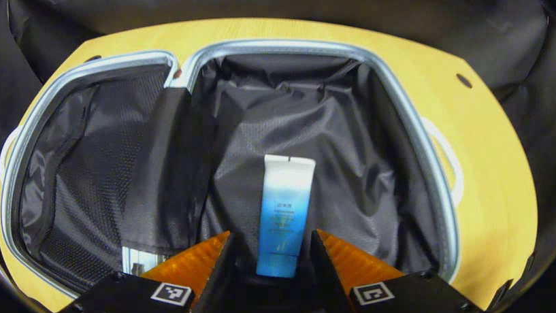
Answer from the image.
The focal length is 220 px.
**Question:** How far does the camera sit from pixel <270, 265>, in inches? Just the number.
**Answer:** 5.8

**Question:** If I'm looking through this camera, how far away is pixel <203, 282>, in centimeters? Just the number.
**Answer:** 8.0

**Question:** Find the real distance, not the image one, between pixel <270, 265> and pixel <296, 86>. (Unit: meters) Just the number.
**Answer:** 0.230

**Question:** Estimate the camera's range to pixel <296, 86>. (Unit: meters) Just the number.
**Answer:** 0.262

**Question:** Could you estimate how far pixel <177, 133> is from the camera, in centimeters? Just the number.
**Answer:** 15.2

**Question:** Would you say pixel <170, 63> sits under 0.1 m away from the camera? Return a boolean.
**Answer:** False

